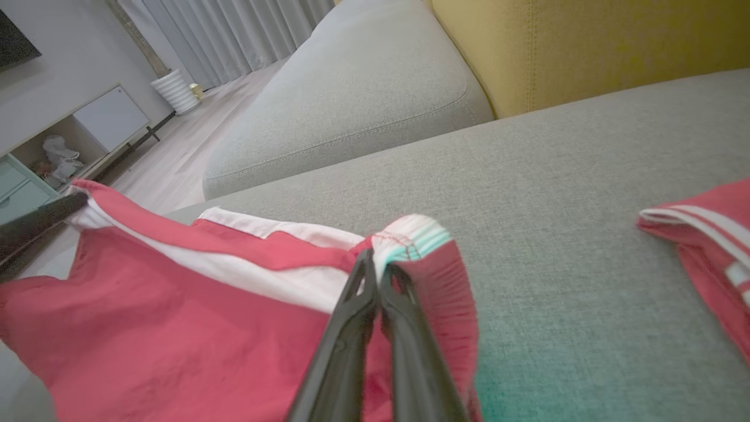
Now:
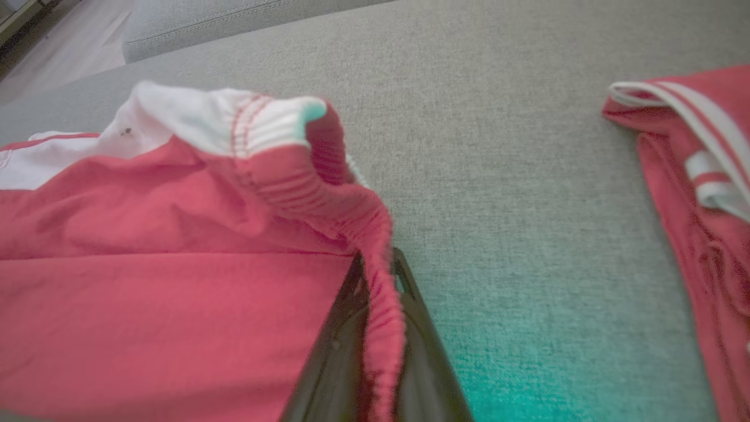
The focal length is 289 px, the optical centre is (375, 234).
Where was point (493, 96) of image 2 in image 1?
[536, 218]
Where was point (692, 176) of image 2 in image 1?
[735, 283]
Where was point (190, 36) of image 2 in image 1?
[259, 172]
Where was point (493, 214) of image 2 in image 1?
[563, 327]
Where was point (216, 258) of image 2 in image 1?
hidden
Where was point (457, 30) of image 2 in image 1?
[490, 163]
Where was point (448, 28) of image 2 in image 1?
[482, 162]
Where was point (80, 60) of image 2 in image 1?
[155, 186]
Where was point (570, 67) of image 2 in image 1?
[597, 187]
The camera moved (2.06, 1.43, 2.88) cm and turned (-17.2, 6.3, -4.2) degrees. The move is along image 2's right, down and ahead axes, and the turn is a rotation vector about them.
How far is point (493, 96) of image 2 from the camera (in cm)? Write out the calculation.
Same point in image 1: (536, 218)
Lens distortion: small
Corrected for the turn = (536, 218) rotated by (17.2, -6.3, 4.2) degrees = (508, 141)
Disparity in y = 141 - 96 = 45 px
Pixels from centre = 141 - 234 = -93 px
Depth = (focal length × move down - pixels from centre × move ahead) / disparity = (289 × 1.43 - (-93) × 2.88) / 45 = (413.27 - (-267.84)) / 45 = 681.11 / 45 = 15.1 cm
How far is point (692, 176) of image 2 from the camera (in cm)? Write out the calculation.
Same point in image 1: (735, 283)
Lens distortion: too large to triangulate
Depth by eye ≈ 8.9 cm
